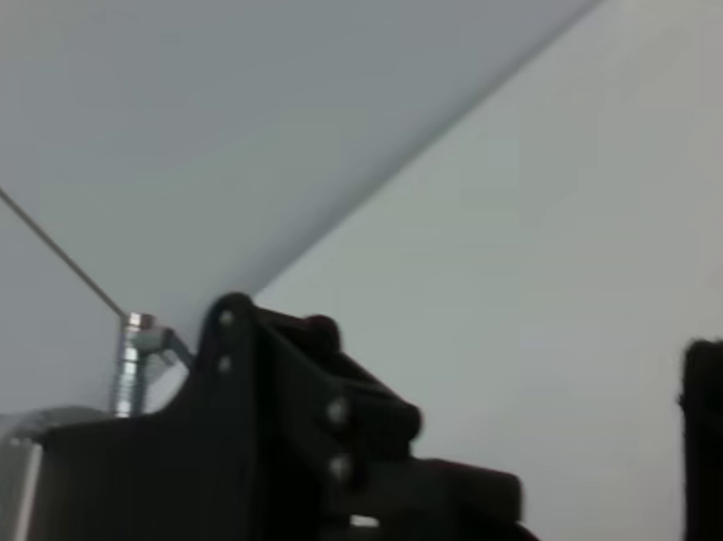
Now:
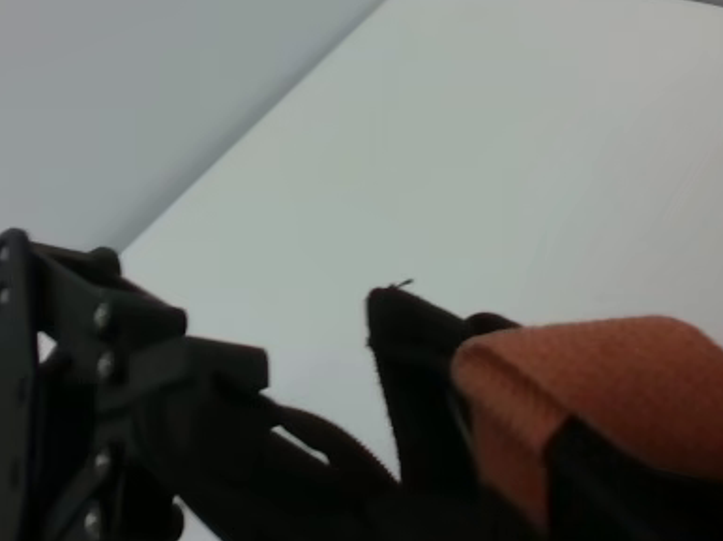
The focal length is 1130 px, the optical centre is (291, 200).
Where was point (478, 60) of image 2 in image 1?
[676, 89]
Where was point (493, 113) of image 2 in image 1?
[691, 146]
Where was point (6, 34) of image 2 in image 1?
[187, 46]
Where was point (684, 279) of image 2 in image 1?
out of view
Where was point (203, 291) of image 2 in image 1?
[369, 315]
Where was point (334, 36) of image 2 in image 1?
[517, 57]
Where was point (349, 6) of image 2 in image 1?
[535, 27]
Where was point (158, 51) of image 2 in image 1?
[335, 67]
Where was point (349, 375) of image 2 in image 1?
[521, 417]
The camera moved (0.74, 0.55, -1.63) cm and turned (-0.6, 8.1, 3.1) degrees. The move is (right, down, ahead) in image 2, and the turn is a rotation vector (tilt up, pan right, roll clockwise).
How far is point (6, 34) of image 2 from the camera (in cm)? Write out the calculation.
Match in image 1: (187, 46)
Lens distortion: small
With the camera's turn undone = (187, 46) rotated by (0.6, -8.1, -3.1) degrees = (14, 40)
Parallax in x = 14 - 6 = 8 px, too small to triangulate
Depth by eye ≈ 67.7 cm
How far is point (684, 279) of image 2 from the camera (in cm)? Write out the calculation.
Match in image 1: out of view, so can't triangulate
Depth by eye ≈ 47.1 cm
